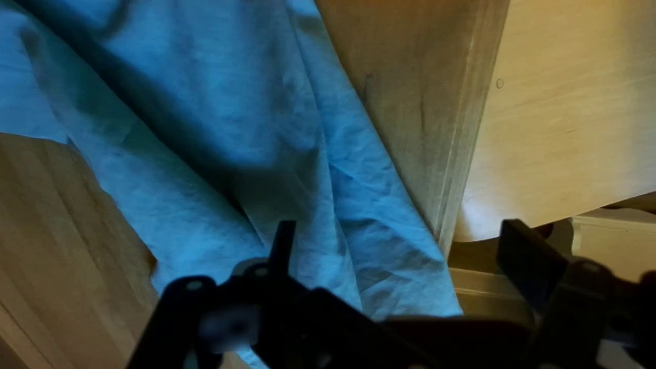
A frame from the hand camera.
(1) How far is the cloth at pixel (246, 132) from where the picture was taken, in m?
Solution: 0.205 meters
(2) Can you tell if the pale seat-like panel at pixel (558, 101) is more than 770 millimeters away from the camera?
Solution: nope
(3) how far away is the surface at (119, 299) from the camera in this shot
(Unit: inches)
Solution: 14.6 inches
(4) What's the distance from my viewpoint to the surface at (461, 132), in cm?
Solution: 20.7 centimeters
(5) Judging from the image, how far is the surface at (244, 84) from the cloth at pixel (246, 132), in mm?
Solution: 28 millimeters
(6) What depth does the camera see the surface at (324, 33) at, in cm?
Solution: 18.2 centimeters
